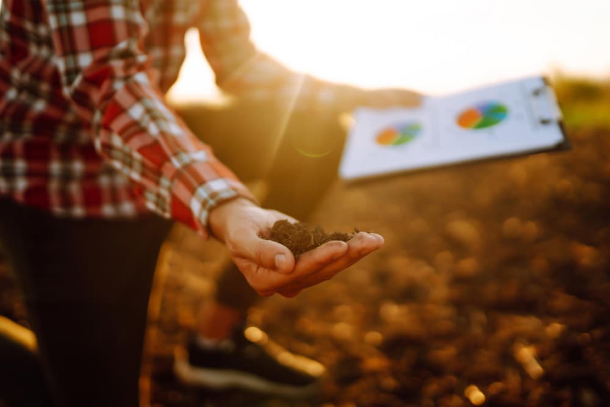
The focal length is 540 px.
Determine the physical width of the black sneaker.
11 centimetres
distance the clipboard at <454, 129> and the black sneaker at <248, 366>
52 centimetres
Let me know the length of the black sneaker.
25 centimetres
